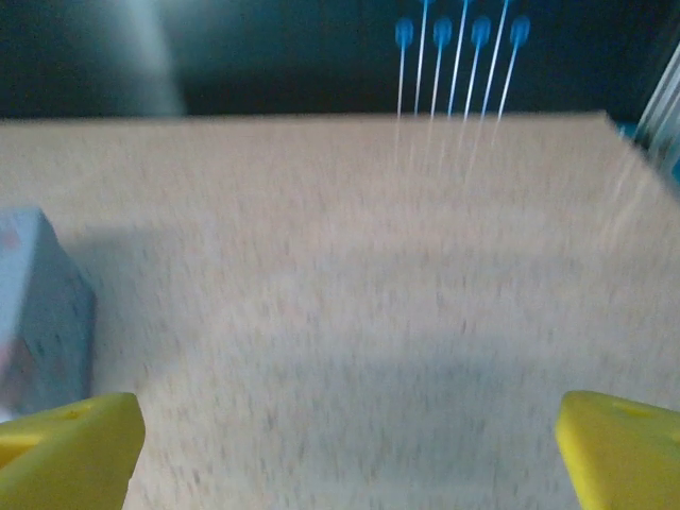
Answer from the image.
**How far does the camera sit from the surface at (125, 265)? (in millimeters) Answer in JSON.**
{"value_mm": 309}

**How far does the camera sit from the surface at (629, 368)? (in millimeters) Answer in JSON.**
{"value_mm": 239}

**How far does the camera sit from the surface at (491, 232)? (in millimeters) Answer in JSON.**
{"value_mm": 324}

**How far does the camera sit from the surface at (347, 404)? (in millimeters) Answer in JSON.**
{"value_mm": 229}

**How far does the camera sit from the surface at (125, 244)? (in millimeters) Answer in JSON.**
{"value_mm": 324}

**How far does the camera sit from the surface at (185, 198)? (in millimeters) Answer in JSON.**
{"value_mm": 365}

